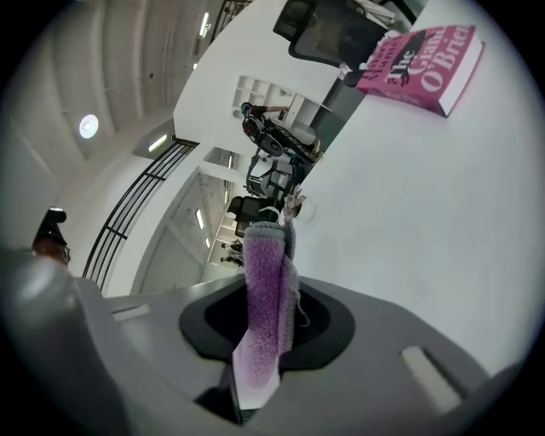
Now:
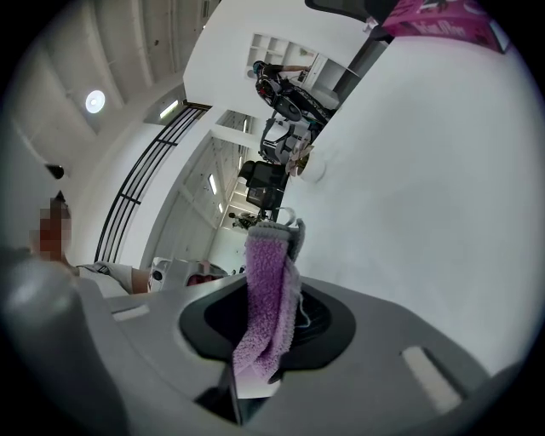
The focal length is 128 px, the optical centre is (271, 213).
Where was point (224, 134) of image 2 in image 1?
[211, 170]
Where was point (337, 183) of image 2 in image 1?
[325, 222]
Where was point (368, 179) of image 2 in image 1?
[347, 219]
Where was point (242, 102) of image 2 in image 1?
[228, 140]
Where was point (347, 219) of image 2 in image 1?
[336, 248]
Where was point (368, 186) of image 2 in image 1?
[347, 224]
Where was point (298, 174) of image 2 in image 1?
[294, 216]
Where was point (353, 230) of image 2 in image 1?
[341, 255]
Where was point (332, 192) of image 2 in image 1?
[322, 229]
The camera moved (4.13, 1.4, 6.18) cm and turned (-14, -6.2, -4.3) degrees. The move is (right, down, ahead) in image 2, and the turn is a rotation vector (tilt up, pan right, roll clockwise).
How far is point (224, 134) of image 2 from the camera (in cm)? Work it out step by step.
Same point in image 1: (211, 170)
Lens distortion: too large to triangulate
Estimated depth ~ 267.6 cm
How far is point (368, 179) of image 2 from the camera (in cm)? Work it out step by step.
Same point in image 1: (347, 219)
Lens distortion: too large to triangulate
Estimated depth ~ 13.0 cm
